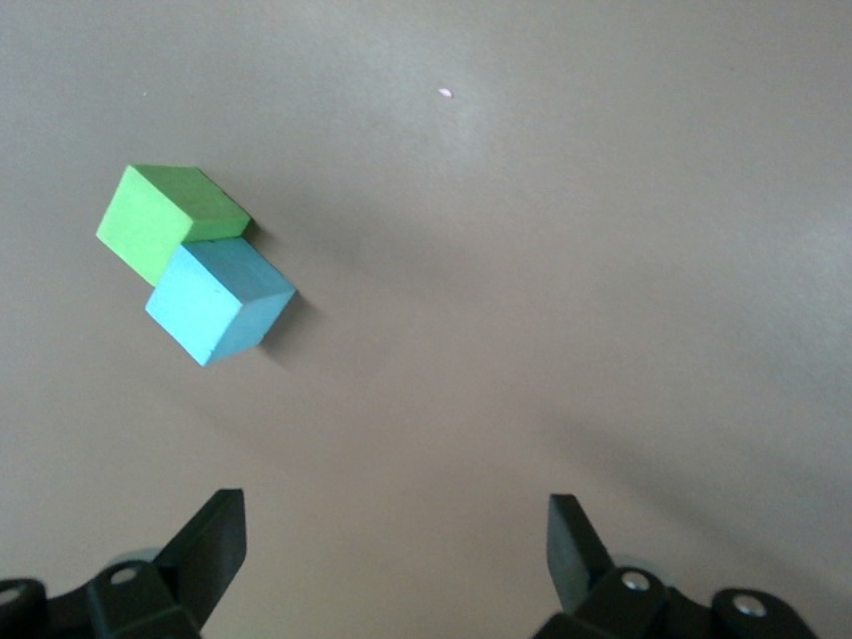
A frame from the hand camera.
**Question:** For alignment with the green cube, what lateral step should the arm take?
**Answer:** left 16.1 centimeters

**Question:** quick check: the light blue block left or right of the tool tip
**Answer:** left

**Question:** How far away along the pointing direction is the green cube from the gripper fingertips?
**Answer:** 17.6 centimeters

